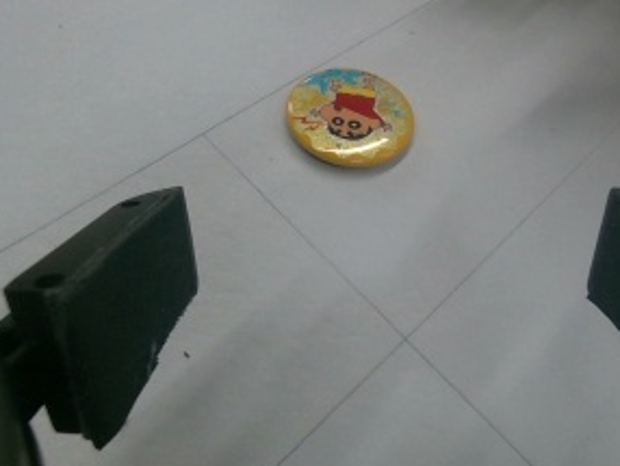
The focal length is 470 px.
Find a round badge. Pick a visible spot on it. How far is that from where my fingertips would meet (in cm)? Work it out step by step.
Where the fingertips would meet: at (383, 235), depth ≈ 10.8 cm
Round badge: at (350, 113), depth ≈ 15.7 cm
Ahead = object depth - fingertip depth = 15.7 - 10.8 = 4.9 cm
Right of the fingertips ≈ -0.9 cm
Down from the fingertips ≈ -4.3 cm
Total distance = √(ahead² + right² + down²) = √(4.9² + (-0.9)² + (-4.3)²) = 6.6 cm
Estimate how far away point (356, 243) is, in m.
0.144
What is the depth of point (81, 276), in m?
0.064
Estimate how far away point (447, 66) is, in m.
0.183
